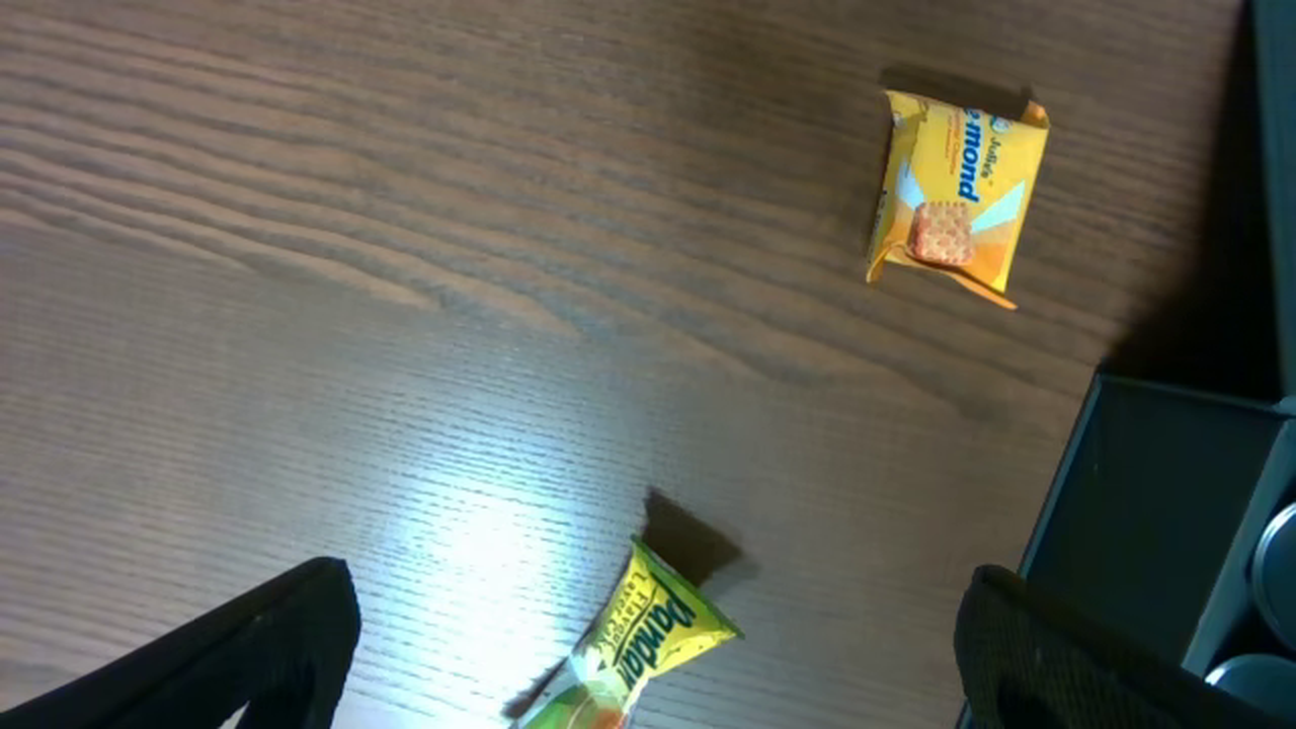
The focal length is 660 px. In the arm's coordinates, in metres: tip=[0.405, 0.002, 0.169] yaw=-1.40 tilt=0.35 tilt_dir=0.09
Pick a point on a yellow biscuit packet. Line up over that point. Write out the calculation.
Yellow biscuit packet: pixel (954, 187)
Going straight down, the gripper lands at: (637, 402)
Gap right in the image ~ 0.113 m
Gap up in the image ~ 0.084 m
Image right, in the arm's axes = (cos(yaw), sin(yaw)) = (cos(-1.40), sin(-1.40)) = (0.170, -0.985)
Image up, in the arm's axes = (-sin(yaw), cos(yaw)) = (0.985, 0.170)
Move = gap right * image right + gap up * image up = 0.113 * (0.170, -0.985) + 0.084 * (0.985, 0.170) = (0.102, -0.097) m
New position = tip + move = (0.405, 0.002) + (0.102, -0.097) = (0.507, -0.095) m
Distance to move = sqrt(0.102**2 + (-0.097)**2) = 0.141 m
Lined up already (within 0.02 m)? 0.141 >= 0.02, so no
